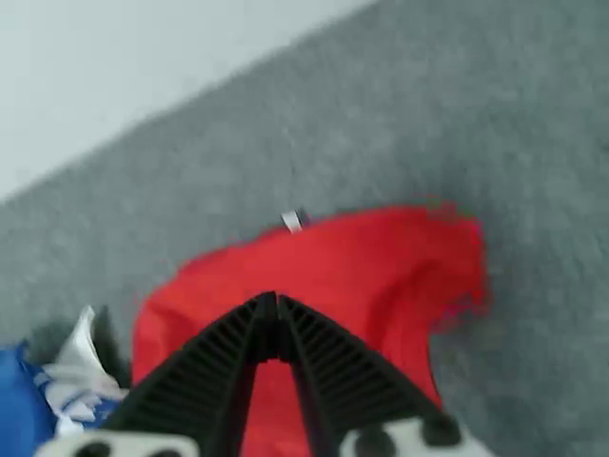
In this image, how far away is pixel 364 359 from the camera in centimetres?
9.8

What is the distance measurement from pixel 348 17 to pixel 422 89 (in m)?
0.10

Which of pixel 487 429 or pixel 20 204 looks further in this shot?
pixel 20 204

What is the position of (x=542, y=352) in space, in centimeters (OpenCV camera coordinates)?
(16.4, 8.6, 28.8)

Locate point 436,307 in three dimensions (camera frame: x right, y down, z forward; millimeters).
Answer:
(97, 58, 299)

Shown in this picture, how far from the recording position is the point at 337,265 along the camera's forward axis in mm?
312

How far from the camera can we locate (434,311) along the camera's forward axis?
0.30m

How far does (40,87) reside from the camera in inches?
15.96

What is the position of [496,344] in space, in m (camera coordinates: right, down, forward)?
(0.136, 0.082, 0.295)

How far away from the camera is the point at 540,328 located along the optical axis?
29.2 centimetres

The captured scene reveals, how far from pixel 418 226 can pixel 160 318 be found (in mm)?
206

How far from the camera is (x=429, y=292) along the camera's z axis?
0.983ft

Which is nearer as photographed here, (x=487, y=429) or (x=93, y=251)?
(x=487, y=429)

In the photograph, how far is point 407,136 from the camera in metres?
0.34

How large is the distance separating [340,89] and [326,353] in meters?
0.30

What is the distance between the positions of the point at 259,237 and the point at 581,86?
27.2 cm

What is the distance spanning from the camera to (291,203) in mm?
350

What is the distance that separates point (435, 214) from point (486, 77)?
120mm

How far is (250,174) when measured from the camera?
365 mm

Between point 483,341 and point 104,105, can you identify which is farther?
point 104,105

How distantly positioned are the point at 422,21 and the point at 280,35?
12.4cm
